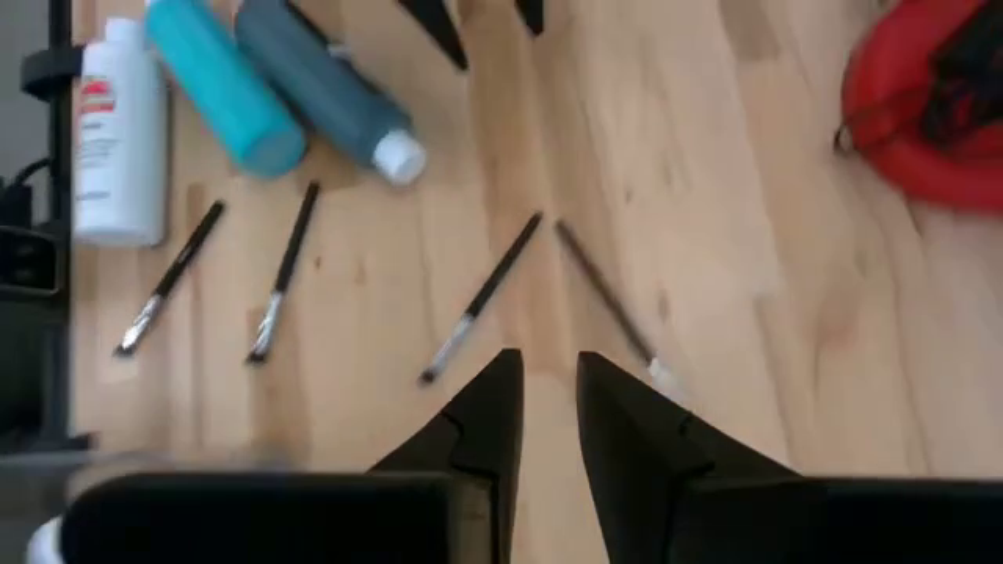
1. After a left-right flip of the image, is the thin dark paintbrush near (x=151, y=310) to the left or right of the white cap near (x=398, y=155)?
right
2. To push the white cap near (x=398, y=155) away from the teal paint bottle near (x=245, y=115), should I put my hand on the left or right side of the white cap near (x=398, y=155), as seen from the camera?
left
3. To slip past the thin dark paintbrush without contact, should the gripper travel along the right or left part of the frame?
right
